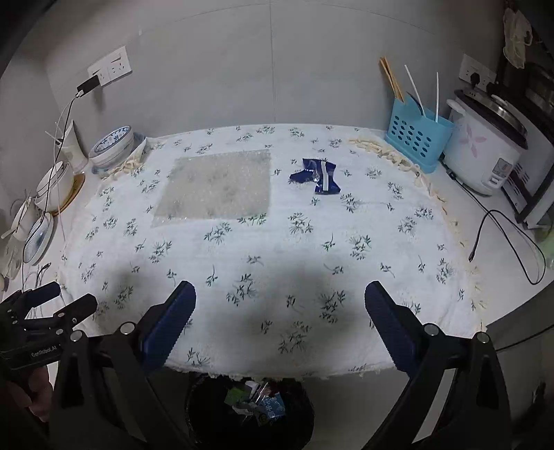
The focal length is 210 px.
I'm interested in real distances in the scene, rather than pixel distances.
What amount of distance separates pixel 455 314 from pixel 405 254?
0.442ft

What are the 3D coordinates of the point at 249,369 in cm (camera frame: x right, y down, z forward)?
(-3.9, 17.1, 21.1)

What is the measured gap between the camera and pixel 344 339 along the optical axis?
0.229m

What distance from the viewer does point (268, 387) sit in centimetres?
50.7

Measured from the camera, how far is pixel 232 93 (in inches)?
18.01

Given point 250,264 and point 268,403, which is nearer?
point 250,264

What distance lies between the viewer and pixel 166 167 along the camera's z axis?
0.443 m

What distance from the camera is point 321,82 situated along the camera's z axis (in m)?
0.434

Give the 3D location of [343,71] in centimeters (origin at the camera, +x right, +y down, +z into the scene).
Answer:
(14.8, -37.5, 40.3)

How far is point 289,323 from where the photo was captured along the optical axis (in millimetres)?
244

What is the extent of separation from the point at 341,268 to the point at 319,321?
83 mm

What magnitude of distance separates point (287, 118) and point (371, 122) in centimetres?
23.6

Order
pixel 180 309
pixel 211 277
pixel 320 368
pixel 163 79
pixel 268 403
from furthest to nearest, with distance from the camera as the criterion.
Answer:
pixel 268 403 → pixel 163 79 → pixel 211 277 → pixel 320 368 → pixel 180 309

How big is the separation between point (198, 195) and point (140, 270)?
176mm

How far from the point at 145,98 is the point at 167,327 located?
2.069 feet

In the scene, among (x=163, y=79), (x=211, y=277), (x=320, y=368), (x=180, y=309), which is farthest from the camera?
(x=163, y=79)

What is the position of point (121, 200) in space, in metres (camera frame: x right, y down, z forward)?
(-0.369, -0.059, 0.385)

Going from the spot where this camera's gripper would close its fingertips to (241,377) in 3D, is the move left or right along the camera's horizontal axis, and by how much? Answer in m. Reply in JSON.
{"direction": "left", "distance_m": 0.051}

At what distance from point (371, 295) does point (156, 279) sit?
301 mm

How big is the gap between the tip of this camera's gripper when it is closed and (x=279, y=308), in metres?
0.144

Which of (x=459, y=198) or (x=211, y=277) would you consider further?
(x=459, y=198)

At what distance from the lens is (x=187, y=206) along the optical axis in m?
0.363

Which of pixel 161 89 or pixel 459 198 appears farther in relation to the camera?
pixel 161 89

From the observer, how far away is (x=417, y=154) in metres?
0.411

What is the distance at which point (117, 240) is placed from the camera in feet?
1.058

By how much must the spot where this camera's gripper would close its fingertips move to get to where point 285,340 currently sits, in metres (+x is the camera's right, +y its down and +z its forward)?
(0.003, 0.101, 0.101)

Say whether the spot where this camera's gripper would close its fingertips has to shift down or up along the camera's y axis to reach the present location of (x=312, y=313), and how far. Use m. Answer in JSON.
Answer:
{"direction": "down", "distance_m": 0.074}
